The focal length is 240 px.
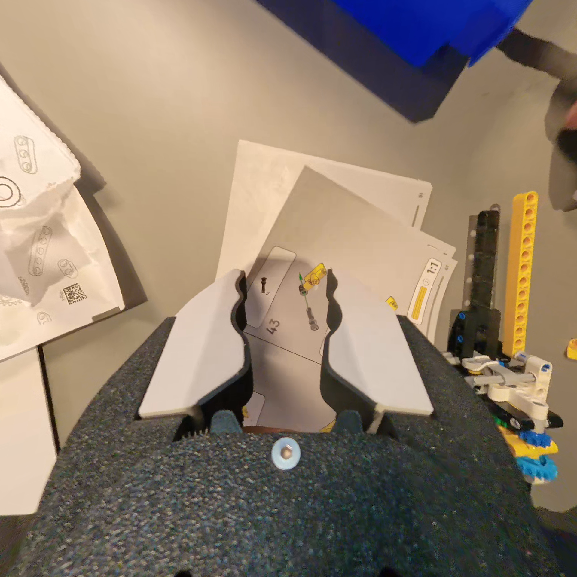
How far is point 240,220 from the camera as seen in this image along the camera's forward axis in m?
0.153

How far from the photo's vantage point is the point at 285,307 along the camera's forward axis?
15.7cm

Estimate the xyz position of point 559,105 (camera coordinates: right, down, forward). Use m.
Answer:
(0.170, -0.115, 0.152)

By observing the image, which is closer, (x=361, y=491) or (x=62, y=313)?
(x=361, y=491)

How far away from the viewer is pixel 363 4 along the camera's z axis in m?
0.128

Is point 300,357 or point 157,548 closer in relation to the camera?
point 157,548

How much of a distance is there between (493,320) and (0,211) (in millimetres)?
298

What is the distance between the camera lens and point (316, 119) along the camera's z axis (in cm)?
14.7

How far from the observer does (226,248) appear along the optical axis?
156 mm

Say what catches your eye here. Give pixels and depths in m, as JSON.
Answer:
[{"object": "grey tabletop", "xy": [175, 131], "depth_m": 0.145}, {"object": "torn white paper bag", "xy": [37, 249], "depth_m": 0.147}, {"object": "open white instruction booklet", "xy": [349, 249], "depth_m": 0.159}]

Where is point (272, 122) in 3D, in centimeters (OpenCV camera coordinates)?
(-1.0, -10.1, 14.7)

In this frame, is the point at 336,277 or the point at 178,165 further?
the point at 178,165

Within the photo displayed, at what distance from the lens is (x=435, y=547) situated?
3.8 centimetres

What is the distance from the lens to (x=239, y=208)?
0.500 ft

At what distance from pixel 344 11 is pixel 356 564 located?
8.84 inches

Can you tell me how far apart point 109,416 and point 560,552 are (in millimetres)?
389

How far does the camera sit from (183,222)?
154mm

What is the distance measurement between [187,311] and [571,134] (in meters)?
0.253
